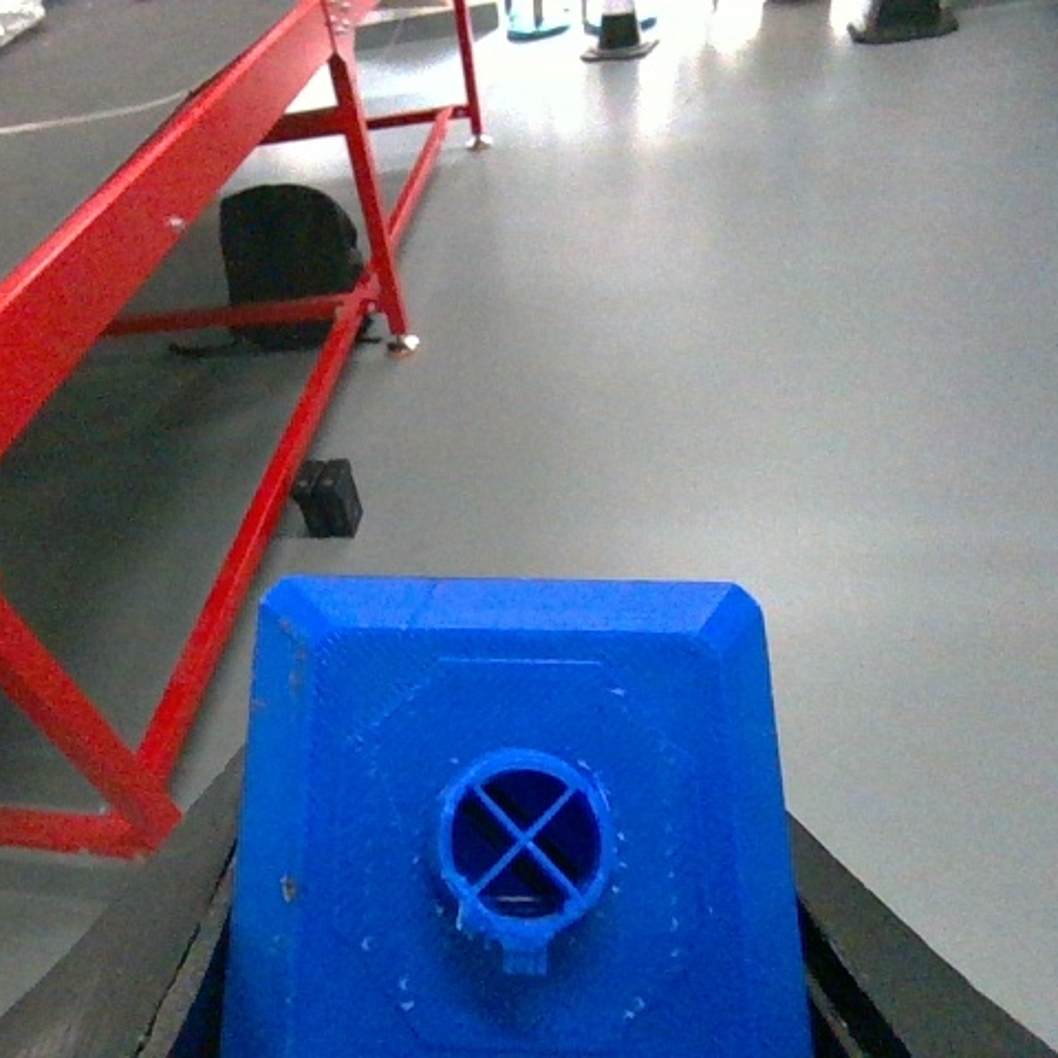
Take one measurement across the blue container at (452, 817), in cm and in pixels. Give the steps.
Physical size ≈ 4.2 cm
Edge pixels: (243, 817), (783, 817)
Size in pixels = 783 − 243 = 540 px
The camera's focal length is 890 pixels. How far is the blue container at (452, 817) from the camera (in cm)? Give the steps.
Distance = focal length × physical size / size in pixels = 890 × 4.2 / 540 = 6.9 cm
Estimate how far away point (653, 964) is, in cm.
6.6
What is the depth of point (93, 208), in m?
0.96
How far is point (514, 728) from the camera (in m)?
0.07
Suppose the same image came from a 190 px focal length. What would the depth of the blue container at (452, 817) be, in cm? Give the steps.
Distance = focal length × physical size / size in pixels = 190 × 4.2 / 540 = 1.5 cm
